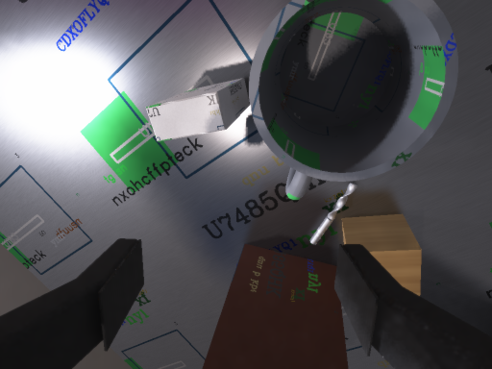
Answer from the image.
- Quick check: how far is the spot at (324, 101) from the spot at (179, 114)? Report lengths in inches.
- about 4.1 inches
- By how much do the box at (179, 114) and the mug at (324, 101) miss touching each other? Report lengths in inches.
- about 0.7 inches
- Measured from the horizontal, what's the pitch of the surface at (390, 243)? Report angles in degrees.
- about 90°
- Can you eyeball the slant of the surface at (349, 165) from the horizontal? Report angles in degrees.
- about 90°
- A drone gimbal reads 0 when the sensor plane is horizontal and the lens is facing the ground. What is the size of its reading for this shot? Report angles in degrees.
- about 27°
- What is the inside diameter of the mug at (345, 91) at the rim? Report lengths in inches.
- about 3.0 inches
